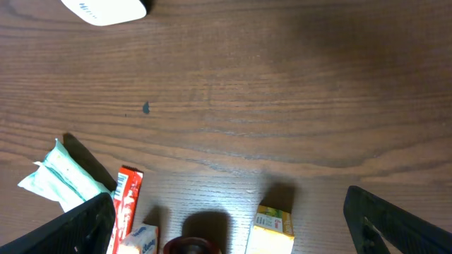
If a left-to-right scan line sweeps across the photo, does it pass the gripper after or before the package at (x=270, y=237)? before
To stop the red snack packet at (x=129, y=176) from being pushed sideways into the package, which side of the red snack packet at (x=129, y=176) should a stopper go on, right or left, as the camera sees it? right
